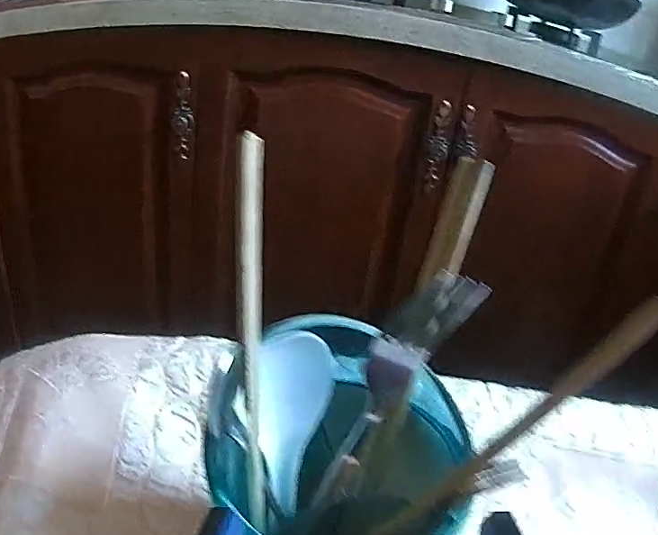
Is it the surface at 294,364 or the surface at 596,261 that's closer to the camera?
surface at 294,364
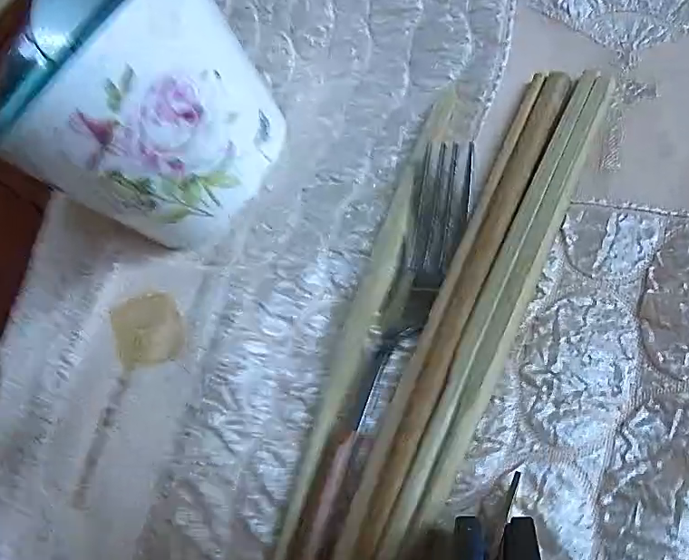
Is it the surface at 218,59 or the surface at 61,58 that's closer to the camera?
surface at 61,58
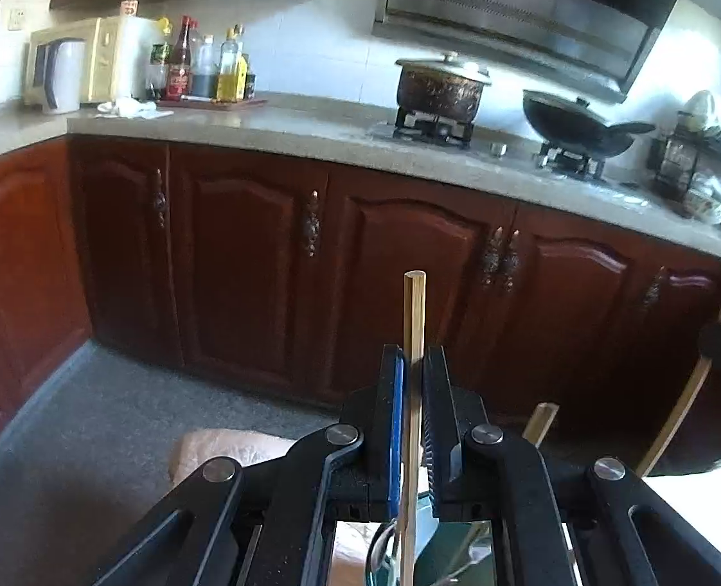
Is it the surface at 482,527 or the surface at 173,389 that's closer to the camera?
surface at 482,527
